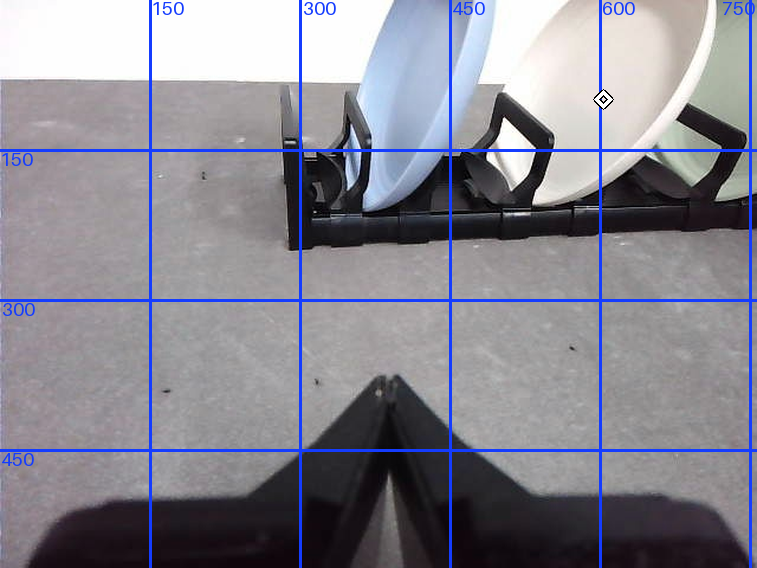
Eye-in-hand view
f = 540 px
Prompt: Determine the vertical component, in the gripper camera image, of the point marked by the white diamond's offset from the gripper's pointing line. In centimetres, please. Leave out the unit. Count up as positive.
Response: 6.0

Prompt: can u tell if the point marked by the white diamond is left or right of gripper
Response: right

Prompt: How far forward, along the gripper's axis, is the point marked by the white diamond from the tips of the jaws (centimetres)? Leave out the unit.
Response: 32.5

